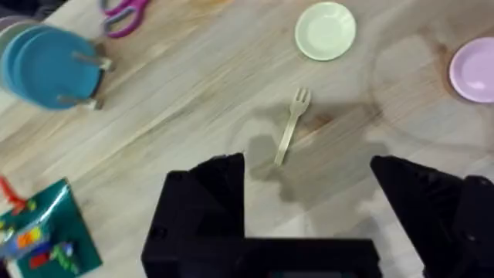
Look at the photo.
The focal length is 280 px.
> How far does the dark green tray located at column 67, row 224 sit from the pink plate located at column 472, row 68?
approx. 64.5 centimeters
